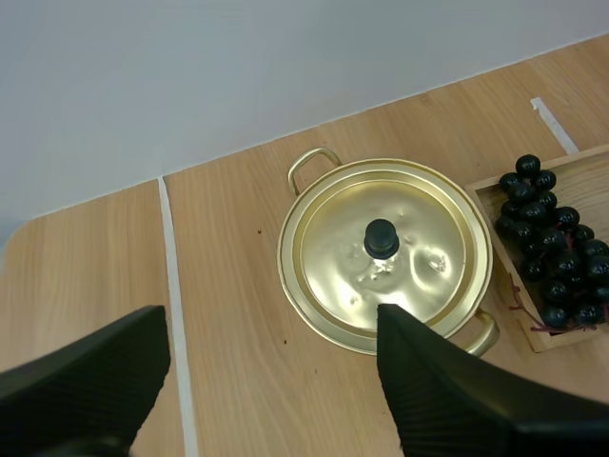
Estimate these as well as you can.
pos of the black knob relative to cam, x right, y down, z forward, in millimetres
(53, 12, 274)
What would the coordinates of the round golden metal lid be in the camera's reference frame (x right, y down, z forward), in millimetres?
(97, 38, 284)
